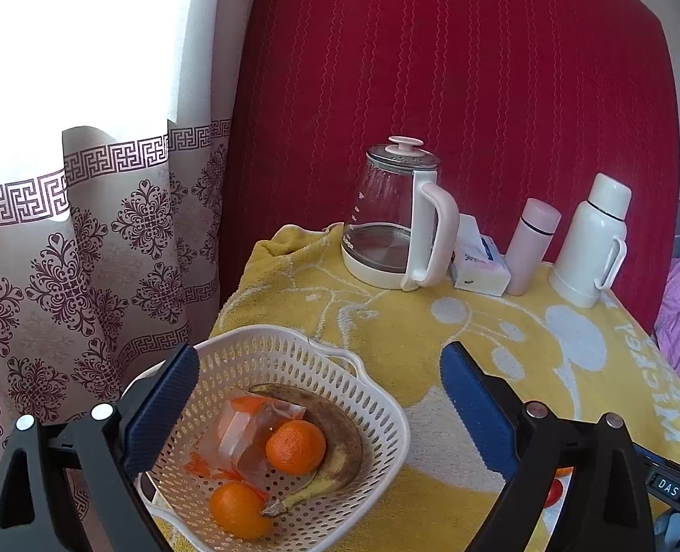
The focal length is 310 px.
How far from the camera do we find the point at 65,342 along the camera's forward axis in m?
0.295

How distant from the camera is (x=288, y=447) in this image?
0.174 m

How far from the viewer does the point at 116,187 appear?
1.329 feet

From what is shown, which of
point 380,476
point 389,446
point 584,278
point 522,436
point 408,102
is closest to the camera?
point 522,436

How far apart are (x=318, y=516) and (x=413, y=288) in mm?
337

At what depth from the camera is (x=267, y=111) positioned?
78.1 centimetres

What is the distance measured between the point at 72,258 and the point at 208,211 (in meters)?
0.450

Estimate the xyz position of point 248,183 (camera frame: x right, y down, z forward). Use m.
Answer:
(-0.267, -0.271, 0.861)

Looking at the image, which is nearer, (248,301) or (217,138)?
(248,301)

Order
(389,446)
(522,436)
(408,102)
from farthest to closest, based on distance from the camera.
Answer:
1. (408,102)
2. (389,446)
3. (522,436)

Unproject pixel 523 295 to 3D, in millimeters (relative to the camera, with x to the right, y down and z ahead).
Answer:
(327, 38, 487)

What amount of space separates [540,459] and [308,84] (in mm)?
904

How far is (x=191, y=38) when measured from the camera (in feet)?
1.477

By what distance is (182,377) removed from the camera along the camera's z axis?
0.091 m

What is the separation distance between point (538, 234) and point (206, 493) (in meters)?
0.521

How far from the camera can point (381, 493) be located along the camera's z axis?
5.73 inches

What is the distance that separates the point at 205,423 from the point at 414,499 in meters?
0.184

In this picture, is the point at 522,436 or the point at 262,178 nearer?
the point at 522,436

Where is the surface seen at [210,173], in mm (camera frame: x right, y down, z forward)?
(-301, -239, 659)

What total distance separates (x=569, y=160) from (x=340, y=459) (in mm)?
1017

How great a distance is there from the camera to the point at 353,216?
1.444ft

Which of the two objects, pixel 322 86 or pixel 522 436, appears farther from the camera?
pixel 322 86

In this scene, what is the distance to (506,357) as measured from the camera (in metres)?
0.348
